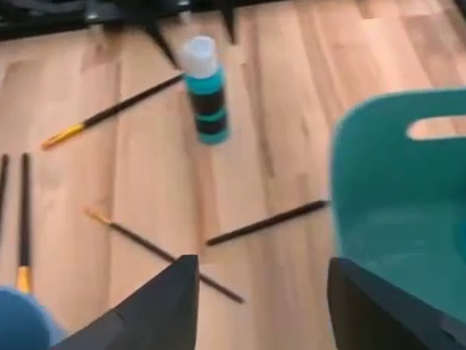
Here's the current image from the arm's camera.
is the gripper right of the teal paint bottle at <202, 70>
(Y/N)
Y
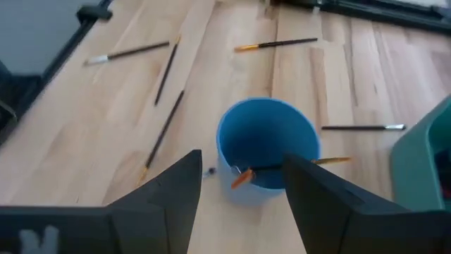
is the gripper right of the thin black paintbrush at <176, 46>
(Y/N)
Y
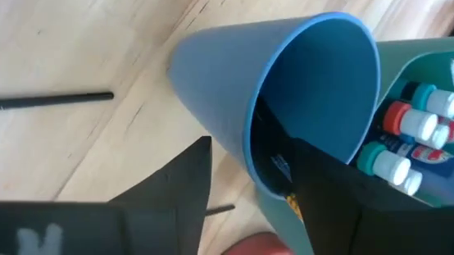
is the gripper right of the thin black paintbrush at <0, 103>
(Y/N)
Y
